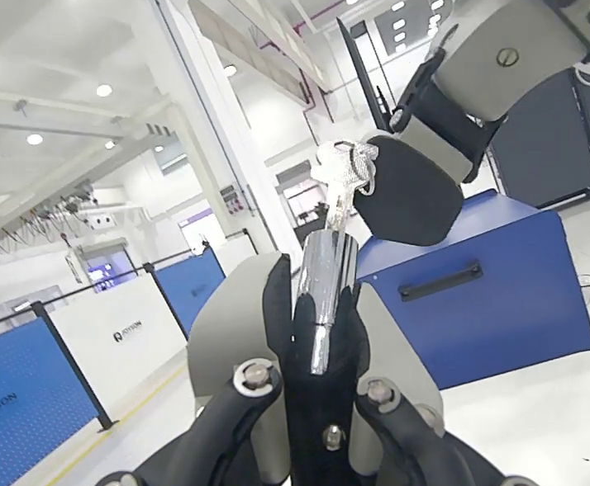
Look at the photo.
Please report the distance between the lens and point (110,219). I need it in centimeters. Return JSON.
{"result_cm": 709.3}
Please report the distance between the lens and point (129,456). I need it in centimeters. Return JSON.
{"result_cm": 245.6}
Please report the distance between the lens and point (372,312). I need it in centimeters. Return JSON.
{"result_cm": 11.7}
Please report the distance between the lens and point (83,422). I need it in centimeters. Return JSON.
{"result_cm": 308.7}
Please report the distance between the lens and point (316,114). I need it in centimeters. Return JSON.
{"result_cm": 865.4}
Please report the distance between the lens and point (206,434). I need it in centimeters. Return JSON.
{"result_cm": 7.9}
